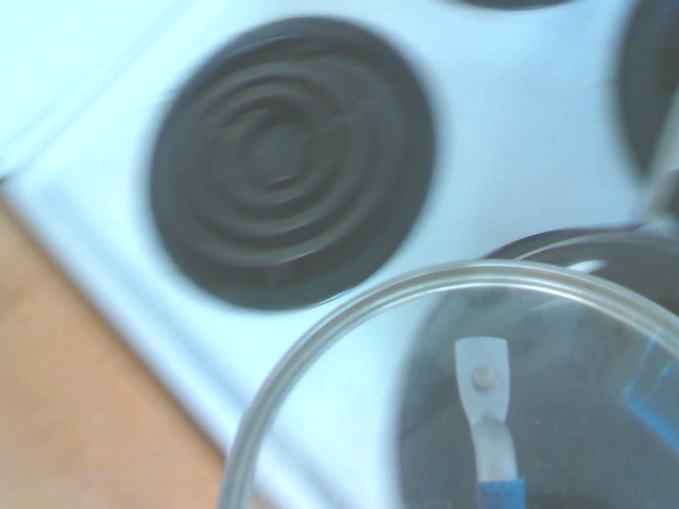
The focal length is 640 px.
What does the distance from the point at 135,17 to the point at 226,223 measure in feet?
0.54

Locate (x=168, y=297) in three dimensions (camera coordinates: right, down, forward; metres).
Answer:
(-0.098, 0.024, 0.370)

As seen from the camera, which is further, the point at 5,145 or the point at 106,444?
the point at 5,145

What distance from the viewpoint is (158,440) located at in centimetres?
34.6

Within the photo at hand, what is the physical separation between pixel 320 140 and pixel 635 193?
17.4 centimetres

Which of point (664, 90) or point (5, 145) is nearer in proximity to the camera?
point (664, 90)

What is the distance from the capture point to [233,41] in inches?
15.96

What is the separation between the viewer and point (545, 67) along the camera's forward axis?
369 mm

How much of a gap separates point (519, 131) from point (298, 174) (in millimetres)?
127

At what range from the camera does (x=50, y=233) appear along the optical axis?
39.3 cm

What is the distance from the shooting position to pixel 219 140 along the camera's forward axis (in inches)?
15.15

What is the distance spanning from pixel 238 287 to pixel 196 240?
0.04 metres

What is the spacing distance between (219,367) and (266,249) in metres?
0.07

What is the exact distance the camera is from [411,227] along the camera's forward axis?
35.4 cm

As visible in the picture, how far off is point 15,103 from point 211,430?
251 millimetres

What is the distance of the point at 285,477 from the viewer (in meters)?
0.32

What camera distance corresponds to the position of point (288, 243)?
358mm

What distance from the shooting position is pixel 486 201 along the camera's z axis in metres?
0.35

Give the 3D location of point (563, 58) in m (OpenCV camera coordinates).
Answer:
(0.127, -0.111, 0.368)

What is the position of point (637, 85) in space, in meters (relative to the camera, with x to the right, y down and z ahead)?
(0.160, -0.091, 0.348)
